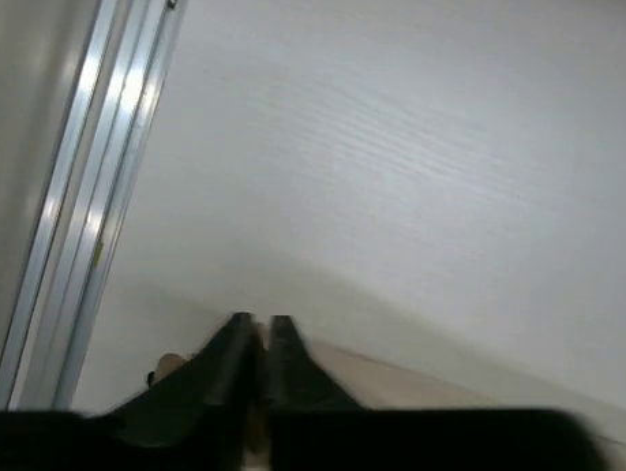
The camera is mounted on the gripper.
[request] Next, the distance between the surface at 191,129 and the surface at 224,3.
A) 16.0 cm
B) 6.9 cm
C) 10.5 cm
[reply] B) 6.9 cm
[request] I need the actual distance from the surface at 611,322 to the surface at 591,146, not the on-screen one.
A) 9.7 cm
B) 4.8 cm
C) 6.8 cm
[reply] A) 9.7 cm
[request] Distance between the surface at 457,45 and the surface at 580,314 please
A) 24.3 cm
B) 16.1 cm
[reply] B) 16.1 cm
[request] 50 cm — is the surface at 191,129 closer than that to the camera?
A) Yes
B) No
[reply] A) Yes
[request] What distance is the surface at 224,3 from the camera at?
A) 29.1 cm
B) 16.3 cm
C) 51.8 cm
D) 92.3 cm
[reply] A) 29.1 cm
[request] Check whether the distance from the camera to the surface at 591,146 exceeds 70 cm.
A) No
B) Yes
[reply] A) No
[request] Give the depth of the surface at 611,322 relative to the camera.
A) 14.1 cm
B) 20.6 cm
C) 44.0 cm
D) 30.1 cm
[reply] D) 30.1 cm
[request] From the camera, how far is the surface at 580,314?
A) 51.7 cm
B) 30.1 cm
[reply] B) 30.1 cm
